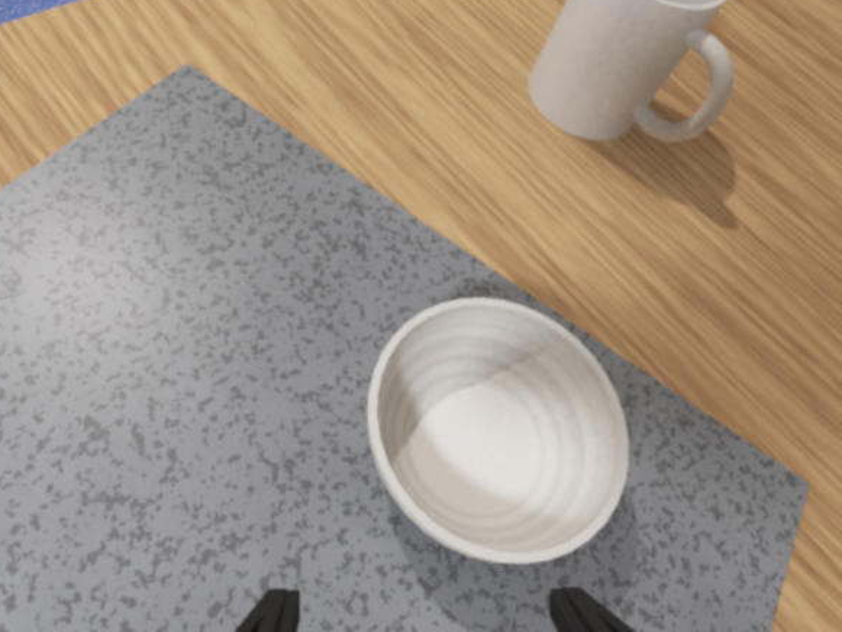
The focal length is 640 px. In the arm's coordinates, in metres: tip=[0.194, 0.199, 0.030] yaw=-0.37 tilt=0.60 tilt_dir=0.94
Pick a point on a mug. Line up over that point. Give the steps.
Mug: pixel (634, 38)
Where the gripper would land if it went straight down: (336, 628)
Error right in the picture ≈ 0.130 m
Error up in the picture ≈ 0.252 m
Picture right, in the arm's axes = (cos(yaw), sin(yaw)) = (cos(-0.37), sin(-0.37)) = (0.932, -0.362)
Picture up, in the arm's axes = (-sin(yaw), cos(yaw)) = (0.362, 0.932)
Move = error right · picture right + error up · picture up = 0.130 · (0.932, -0.362) + 0.252 · (0.362, 0.932) = (0.212, 0.188) m
New position = tip + move = (0.194, 0.199) + (0.212, 0.188) = (0.406, 0.387) m
Distance to move = √(0.212² + 0.188²) = 0.283 m
Lined up before moving (within 0.02 m)? 0.283 ≥ 0.02, so no
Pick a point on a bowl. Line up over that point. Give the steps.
Bowl: pixel (497, 431)
Where the gripper would land if it went straight down: (336, 628)
Error right in the picture ≈ 0.063 m
Error up in the picture ≈ 0.072 m
Picture right, in the arm's axes = (cos(yaw), sin(yaw)) = (cos(-0.37), sin(-0.37)) = (0.932, -0.362)
Picture up, in the arm's axes = (-sin(yaw), cos(yaw)) = (0.362, 0.932)
Move = error right · picture right + error up · picture up = 0.063 · (0.932, -0.362) + 0.072 · (0.362, 0.932) = (0.085, 0.044) m
New position = tip + move = (0.194, 0.199) + (0.085, 0.044) = (0.279, 0.243) m
Distance to move = √(0.085² + 0.044²) = 0.096 m
Lined up before moving (within 0.02 m)? 0.096 ≥ 0.02, so no
